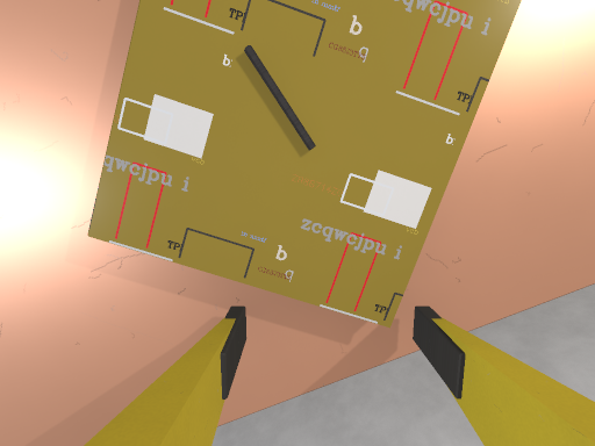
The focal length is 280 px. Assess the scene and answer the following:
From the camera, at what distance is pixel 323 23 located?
0.116 meters

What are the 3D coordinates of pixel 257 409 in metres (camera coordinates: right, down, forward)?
(-0.023, 0.105, 0.158)

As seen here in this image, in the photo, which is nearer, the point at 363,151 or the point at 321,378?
the point at 363,151

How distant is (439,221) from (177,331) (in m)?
0.150

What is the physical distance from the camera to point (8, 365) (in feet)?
0.497

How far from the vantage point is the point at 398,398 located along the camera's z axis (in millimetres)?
541

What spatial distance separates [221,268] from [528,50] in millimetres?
177

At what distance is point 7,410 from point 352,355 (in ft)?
0.636

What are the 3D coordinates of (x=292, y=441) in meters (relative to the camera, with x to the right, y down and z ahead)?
(-0.010, 0.424, 0.543)

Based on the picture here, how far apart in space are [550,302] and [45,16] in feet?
2.875

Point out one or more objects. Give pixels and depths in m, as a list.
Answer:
- book [250,167]: 0.124 m

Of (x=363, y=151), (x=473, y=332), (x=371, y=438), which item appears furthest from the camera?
(x=473, y=332)

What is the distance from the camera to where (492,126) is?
137 millimetres

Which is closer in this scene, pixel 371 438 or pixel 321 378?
pixel 321 378

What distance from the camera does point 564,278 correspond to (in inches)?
5.87

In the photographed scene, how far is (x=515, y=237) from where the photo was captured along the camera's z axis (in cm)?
14.5

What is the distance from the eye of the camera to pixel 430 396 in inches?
20.42

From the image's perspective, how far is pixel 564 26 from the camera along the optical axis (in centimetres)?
13.0
